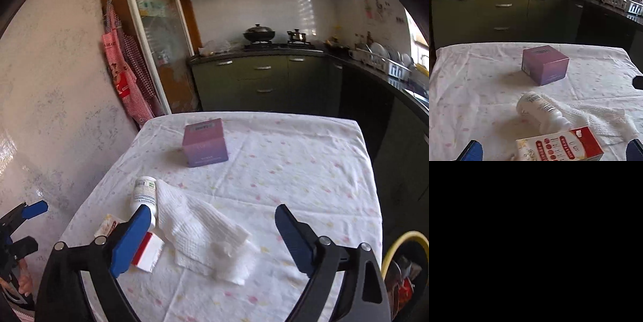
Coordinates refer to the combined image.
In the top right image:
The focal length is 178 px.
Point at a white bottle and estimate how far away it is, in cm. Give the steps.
Pixel: (541, 111)
Edges: (534, 125), (552, 105)
Apparent span = sqrt((552 - 534)^2 + (125 - 105)^2) = 27 px
Physical span: about 4.2 cm
Distance = focal length * physical span / apparent span = 178 * 4.2 / 27 = 27.7 cm
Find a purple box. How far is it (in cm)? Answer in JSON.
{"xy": [545, 65], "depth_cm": 36.3}
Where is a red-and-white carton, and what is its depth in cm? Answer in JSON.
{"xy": [560, 158], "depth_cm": 21.7}
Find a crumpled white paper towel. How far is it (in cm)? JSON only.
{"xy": [600, 123], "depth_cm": 30.6}
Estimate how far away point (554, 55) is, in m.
0.40
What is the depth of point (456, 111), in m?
0.28
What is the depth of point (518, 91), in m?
0.36
